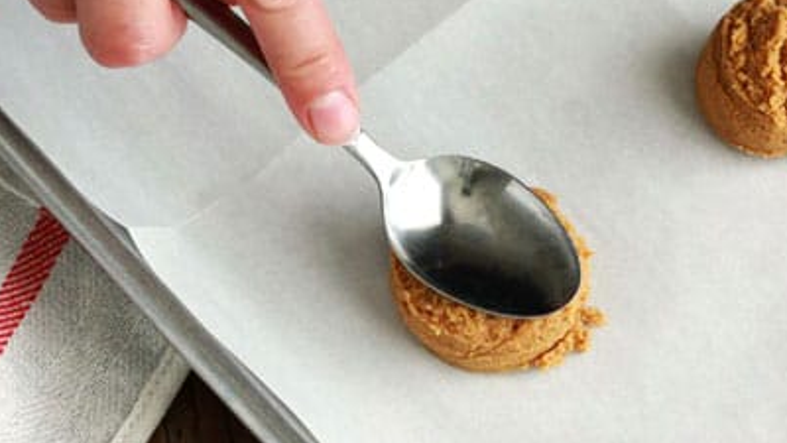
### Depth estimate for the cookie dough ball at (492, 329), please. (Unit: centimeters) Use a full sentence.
The z-distance from the camera to the cookie dough ball at (492, 329) is 64.6 cm.

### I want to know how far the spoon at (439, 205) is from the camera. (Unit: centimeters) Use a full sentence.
The distance from the camera to the spoon at (439, 205) is 66.0 cm.

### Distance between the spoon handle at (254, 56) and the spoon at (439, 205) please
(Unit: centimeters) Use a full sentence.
A string stretched from the spoon handle at (254, 56) to the spoon at (439, 205) would measure 7.6 cm.

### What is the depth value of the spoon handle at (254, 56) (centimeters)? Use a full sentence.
The distance between the lens and the spoon handle at (254, 56) is 60.5 cm.

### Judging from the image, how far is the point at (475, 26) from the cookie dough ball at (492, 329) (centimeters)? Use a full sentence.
The real-world distance between the point at (475, 26) and the cookie dough ball at (492, 329) is approximately 9.2 cm.

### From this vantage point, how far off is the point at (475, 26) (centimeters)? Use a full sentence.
The point at (475, 26) lies at roughly 69.8 cm from the camera.

